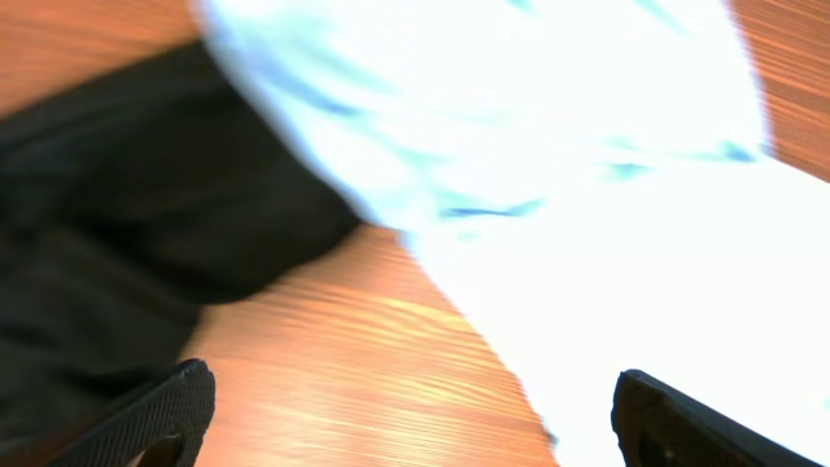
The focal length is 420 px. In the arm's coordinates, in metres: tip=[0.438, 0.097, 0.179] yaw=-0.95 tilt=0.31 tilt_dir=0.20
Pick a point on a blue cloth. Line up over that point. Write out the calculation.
Blue cloth: pixel (537, 131)
Going straight down, the gripper lands at: (378, 237)
Offset right in the picture ≈ 0.105 m
Offset up in the picture ≈ 0.069 m
Picture right, in the arm's axes = (cos(yaw), sin(yaw)) = (cos(-0.95), sin(-0.95)) = (0.582, -0.813)
Picture up, in the arm's axes = (-sin(yaw), cos(yaw)) = (0.813, 0.582)
Move = offset right × picture right + offset up × picture up = 0.105 × (0.582, -0.813) + 0.069 × (0.813, 0.582) = (0.117, -0.045) m
New position = tip + move = (0.438, 0.097) + (0.117, -0.045) = (0.555, 0.052) m
Distance to move = √(0.117² + (-0.045)²) = 0.125 m
Lined up before the move (within 0.02 m)? 0.125 ≥ 0.02, so no
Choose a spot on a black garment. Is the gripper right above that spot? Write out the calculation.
Black garment: pixel (165, 208)
Going straight down, the gripper lands at: (378, 237)
Offset right in the picture ≈ -0.116 m
Offset up in the picture ≈ 0.023 m
Picture right, in the arm's axes = (cos(yaw), sin(yaw)) = (cos(-0.95), sin(-0.95)) = (0.582, -0.813)
Picture up, in the arm's axes = (-sin(yaw), cos(yaw)) = (0.813, 0.582)
Move = offset right × picture right + offset up × picture up = -0.116 × (0.582, -0.813) + 0.023 × (0.813, 0.582) = (-0.049, 0.108) m
New position = tip + move = (0.438, 0.097) + (-0.049, 0.108) = (0.389, 0.205) m
Distance to move = √((-0.049)² + 0.108²) = 0.119 m
Lined up (within 0.02 m)? 0.119 ≥ 0.02, so no
